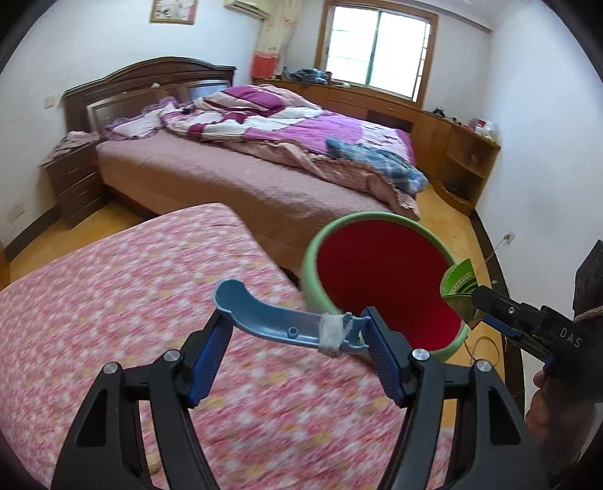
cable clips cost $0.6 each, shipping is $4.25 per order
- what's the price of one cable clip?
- $0.6
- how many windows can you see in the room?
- There is one window.
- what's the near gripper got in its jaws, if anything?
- a curved blue plastic piece
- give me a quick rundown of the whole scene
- It's a bedroom with a wooden-framed bed under a window, covered in rumpled purple and white bedding. A pink floral surface fills the foreground, with a green-rimmed tub with a red inside beyond it. Two dark grippers reach in from the bottom and right edges.
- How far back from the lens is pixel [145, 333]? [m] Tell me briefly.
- About 0.189 m.
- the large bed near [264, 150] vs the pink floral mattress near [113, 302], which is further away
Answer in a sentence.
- The large bed lies farther out.
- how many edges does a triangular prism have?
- 9 edges
